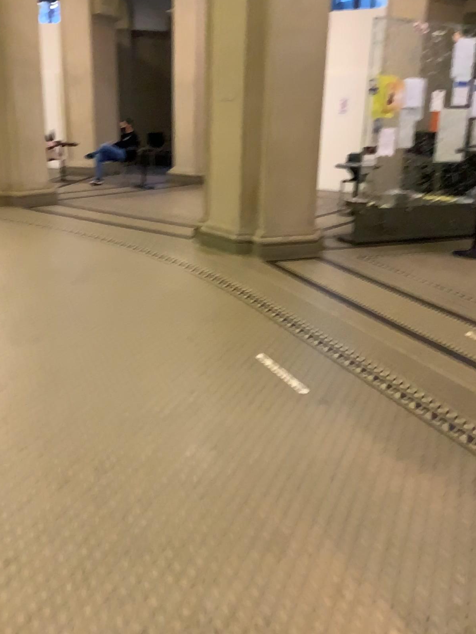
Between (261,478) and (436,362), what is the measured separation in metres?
1.74

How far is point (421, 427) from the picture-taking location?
312cm

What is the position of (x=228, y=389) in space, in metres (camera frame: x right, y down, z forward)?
(-0.05, 0.40, 3.46)

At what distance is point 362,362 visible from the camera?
12.7 feet

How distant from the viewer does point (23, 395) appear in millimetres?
3287

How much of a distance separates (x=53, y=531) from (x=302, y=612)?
0.92m

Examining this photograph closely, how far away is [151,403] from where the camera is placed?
3259 millimetres

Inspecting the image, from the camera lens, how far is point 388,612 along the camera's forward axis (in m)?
1.99

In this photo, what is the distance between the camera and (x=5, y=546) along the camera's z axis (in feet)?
7.19

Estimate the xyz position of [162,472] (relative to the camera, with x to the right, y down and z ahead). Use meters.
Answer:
(-0.31, 0.65, 2.66)

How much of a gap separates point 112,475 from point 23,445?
49 centimetres

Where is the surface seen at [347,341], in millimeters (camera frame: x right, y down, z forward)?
(719, 164, 4185)

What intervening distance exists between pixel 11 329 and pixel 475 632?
128 inches

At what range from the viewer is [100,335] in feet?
13.5

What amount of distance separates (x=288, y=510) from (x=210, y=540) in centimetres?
34

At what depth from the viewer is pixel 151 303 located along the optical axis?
4763mm

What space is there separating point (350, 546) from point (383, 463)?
1.99 ft

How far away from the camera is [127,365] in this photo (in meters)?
3.70
